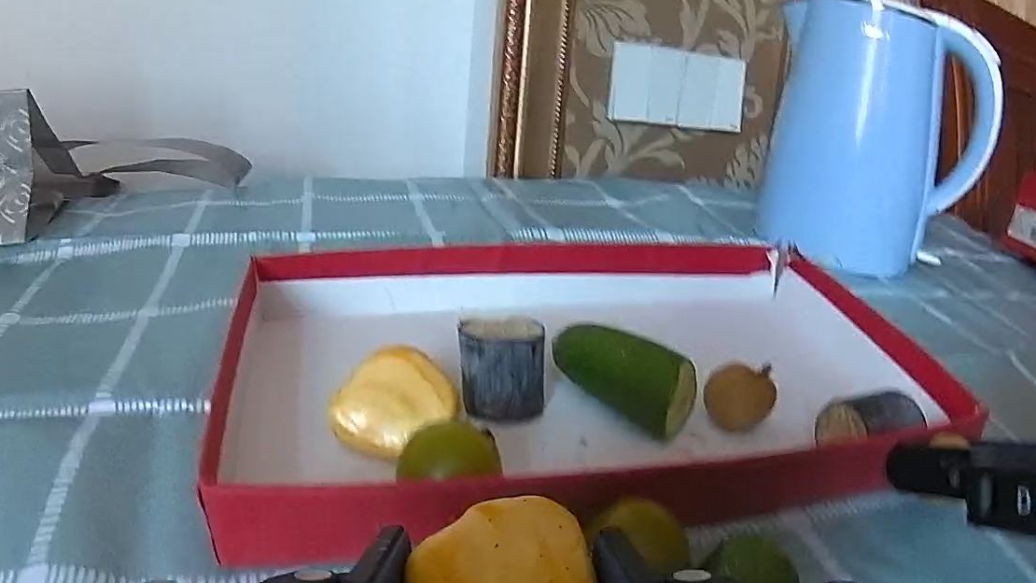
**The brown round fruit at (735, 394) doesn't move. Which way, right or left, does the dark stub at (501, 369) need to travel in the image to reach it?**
Right

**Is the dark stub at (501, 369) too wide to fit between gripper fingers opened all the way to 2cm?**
Yep

